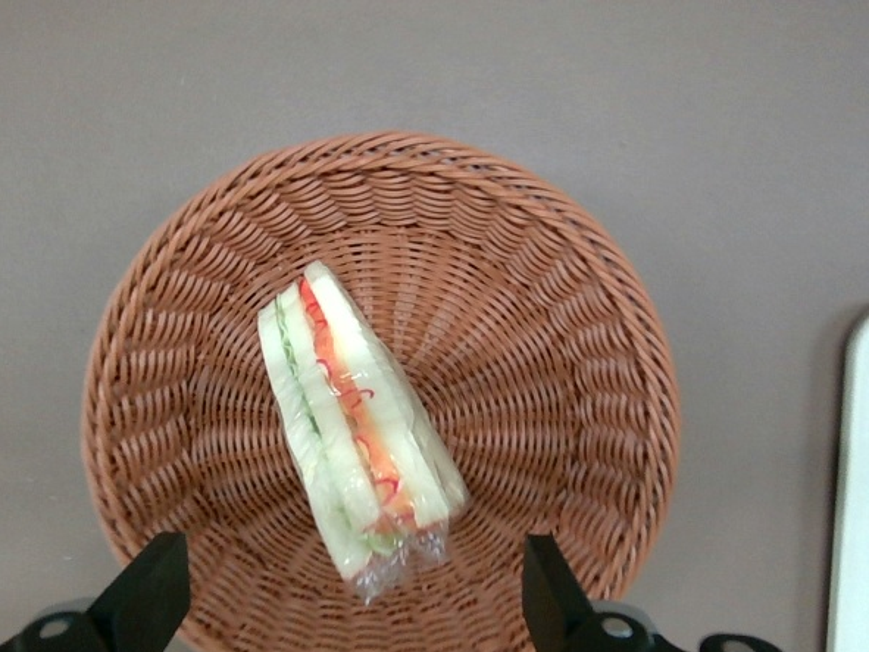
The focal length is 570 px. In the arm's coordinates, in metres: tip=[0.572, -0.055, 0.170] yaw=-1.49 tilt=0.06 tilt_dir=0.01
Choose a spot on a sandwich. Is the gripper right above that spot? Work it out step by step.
Sandwich: pixel (356, 420)
Where the gripper would land: (368, 486)
Offset right in the picture ≈ -0.005 m
Offset up in the picture ≈ 0.021 m
Picture right, in the arm's axes = (cos(yaw), sin(yaw)) = (cos(-1.49), sin(-1.49)) = (0.081, -0.997)
Picture up, in the arm's axes = (-sin(yaw), cos(yaw)) = (0.997, 0.081)
Move = offset right × picture right + offset up × picture up = -0.005 × (0.081, -0.997) + 0.021 × (0.997, 0.081) = (0.021, 0.007) m
Goal = tip + move = (0.572, -0.055) + (0.021, 0.007) = (0.593, -0.048) m
Length of the move = √(0.021² + 0.007²) = 0.022 m
Lined up (within 0.02 m)? 0.022 ≥ 0.02, so no
